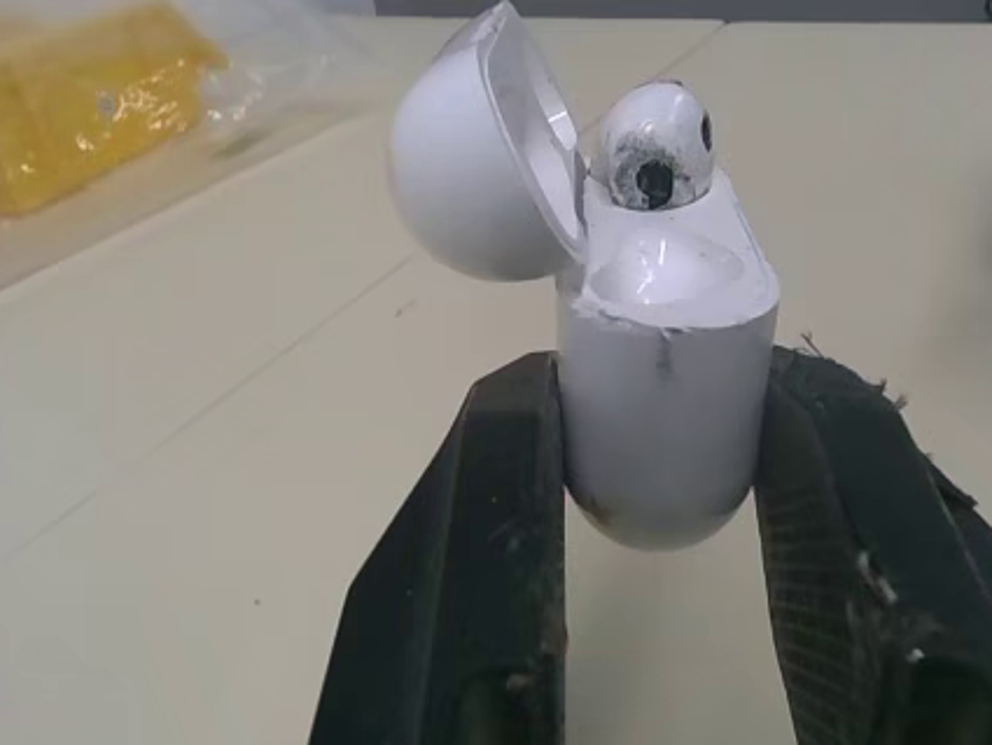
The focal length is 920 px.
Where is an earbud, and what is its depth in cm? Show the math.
Pixel: (657, 159)
Edge pixels: (653, 82), (653, 209)
Size in pixels = 209 − 82 = 127 px
Real size ≈ 1.1 cm
Depth = focal length × real size / size in pixels = 920 × 1.1 / 127 = 8.0 cm
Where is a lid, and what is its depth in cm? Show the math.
Pixel: (484, 164)
Edge pixels: (437, 57), (536, 276)
Size in pixels = √((536 − 437)² + (276 − 57)²) = 240 px
Real size ≈ 2.1 cm
Depth = focal length × real size / size in pixels = 920 × 2.1 / 240 = 8.1 cm
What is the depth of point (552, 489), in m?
0.071
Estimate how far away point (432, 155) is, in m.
0.075
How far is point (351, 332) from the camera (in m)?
0.332
